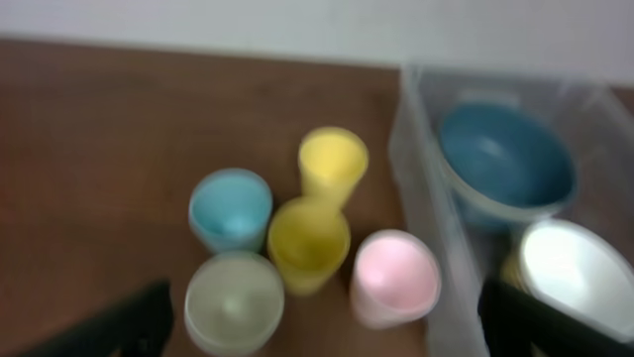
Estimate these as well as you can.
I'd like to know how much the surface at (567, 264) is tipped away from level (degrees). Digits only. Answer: 69
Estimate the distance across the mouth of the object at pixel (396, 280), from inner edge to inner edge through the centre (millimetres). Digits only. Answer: 67
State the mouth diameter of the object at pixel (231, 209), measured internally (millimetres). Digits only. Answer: 68
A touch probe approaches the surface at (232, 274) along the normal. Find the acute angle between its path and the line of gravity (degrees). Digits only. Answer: 81
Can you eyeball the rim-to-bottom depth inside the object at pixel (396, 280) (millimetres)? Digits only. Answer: 85
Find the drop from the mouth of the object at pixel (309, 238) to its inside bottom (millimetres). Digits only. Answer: 78
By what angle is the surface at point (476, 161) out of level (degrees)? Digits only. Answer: 29
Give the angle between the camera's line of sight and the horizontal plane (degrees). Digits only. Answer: 54
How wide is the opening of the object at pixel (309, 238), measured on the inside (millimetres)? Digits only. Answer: 68
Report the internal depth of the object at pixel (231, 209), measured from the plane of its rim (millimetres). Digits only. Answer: 72
